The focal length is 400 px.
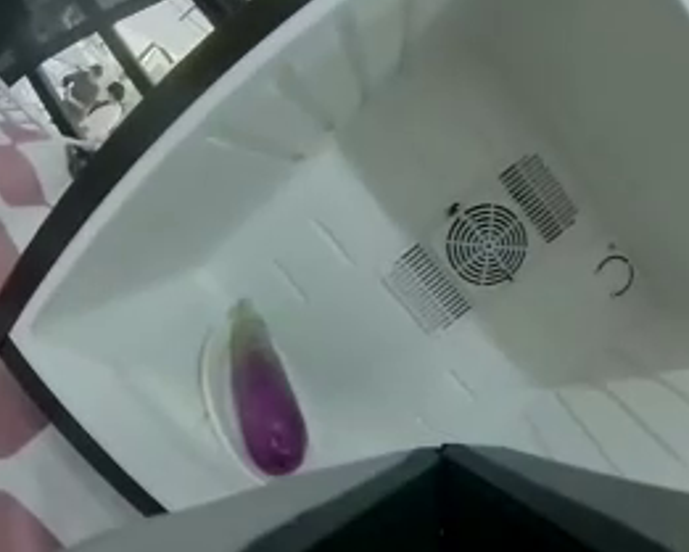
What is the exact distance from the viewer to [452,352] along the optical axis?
16.10 inches

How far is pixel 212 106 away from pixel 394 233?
0.242m

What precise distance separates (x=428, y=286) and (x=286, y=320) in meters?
0.153

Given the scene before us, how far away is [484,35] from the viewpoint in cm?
32.1

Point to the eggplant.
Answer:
[270,408]

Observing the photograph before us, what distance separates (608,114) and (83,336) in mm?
423

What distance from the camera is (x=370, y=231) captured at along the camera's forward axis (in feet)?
1.295

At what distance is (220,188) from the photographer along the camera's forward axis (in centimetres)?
28.8

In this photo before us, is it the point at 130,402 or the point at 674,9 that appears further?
the point at 130,402

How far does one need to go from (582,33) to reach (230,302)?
1.321 ft

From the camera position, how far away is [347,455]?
1.377 feet

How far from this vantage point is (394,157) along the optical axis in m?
0.375

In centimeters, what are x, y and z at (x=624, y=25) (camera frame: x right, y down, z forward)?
(17.0, -16.0, 18.5)

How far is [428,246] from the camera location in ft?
1.279

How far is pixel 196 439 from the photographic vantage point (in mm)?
281

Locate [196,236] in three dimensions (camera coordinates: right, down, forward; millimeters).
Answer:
(-128, -33, 343)

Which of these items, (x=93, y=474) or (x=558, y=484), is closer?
(x=558, y=484)

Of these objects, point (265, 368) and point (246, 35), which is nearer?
point (246, 35)
